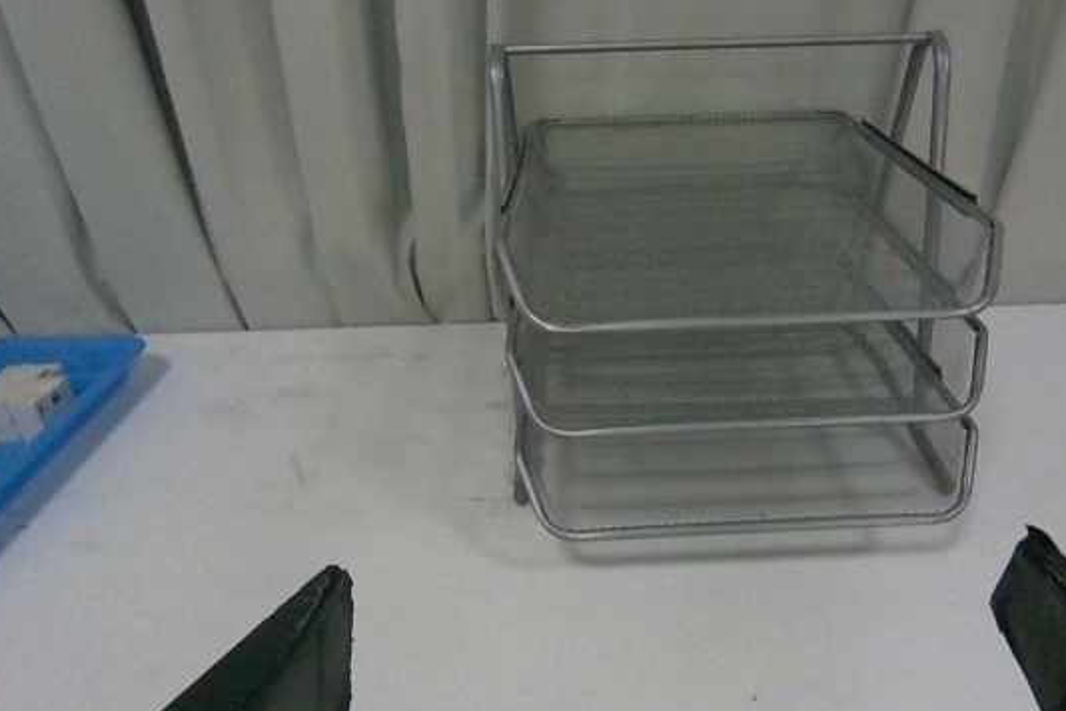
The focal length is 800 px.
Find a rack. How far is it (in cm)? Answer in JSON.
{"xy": [747, 222], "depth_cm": 70.4}
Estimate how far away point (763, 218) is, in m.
0.703
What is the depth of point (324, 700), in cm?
8.9
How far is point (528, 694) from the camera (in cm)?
40.3
